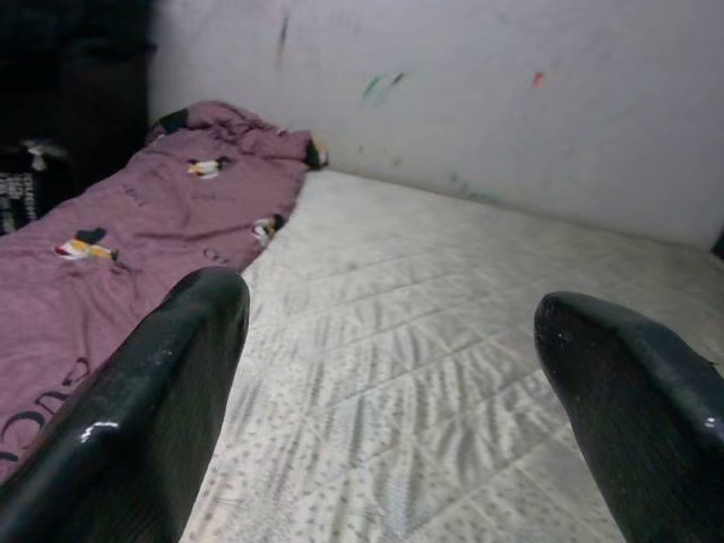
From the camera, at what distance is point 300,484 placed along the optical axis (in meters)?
0.514

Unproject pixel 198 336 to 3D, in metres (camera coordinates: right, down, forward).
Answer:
(-0.026, 0.010, 0.073)

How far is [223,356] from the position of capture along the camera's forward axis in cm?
8.7

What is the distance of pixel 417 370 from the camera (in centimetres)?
71.0

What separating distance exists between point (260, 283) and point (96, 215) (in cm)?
35.5

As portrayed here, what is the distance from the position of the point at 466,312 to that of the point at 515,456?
318 mm

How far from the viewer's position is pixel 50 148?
1.114m

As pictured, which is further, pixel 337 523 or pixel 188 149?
pixel 188 149

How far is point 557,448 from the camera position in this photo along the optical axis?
2.056 ft

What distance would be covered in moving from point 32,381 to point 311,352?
1.145 ft

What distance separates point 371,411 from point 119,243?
531 mm

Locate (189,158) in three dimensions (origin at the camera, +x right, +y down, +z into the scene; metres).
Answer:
(-0.439, -0.285, 1.154)

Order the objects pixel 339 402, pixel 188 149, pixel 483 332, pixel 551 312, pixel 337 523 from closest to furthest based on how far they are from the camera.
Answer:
pixel 551 312, pixel 337 523, pixel 339 402, pixel 483 332, pixel 188 149

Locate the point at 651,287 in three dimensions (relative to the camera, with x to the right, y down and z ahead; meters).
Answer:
(0.709, 0.038, 1.128)

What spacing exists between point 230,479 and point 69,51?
3.205 feet

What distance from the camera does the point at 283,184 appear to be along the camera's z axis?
115.3 cm

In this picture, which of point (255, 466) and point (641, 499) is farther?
point (255, 466)

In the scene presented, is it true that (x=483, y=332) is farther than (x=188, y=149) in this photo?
No

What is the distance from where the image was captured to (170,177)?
1.061 metres

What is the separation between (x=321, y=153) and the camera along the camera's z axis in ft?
4.575

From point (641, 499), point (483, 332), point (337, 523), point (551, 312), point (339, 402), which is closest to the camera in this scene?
point (641, 499)

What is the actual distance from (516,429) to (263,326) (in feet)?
1.336

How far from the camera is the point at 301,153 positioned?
1.294 meters
